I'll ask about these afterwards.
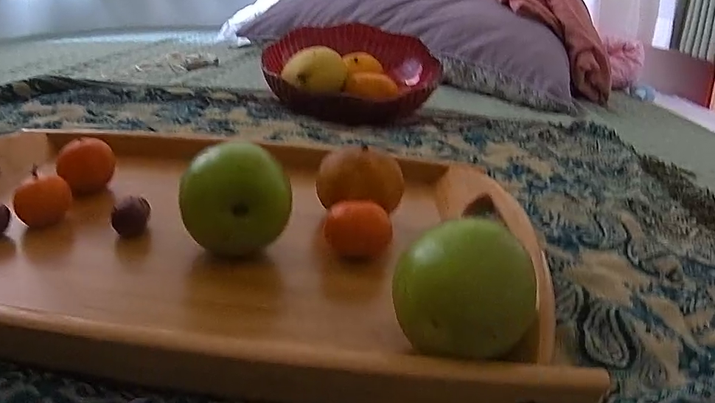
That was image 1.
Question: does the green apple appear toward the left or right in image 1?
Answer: left

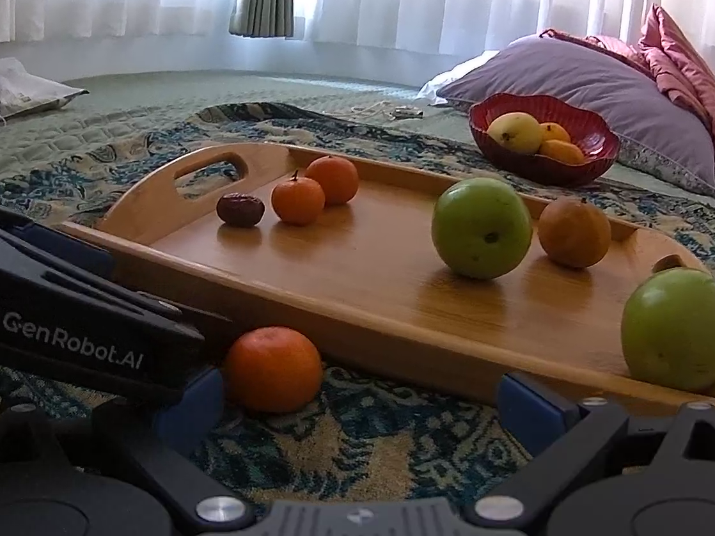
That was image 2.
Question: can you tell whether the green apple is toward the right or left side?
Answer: right

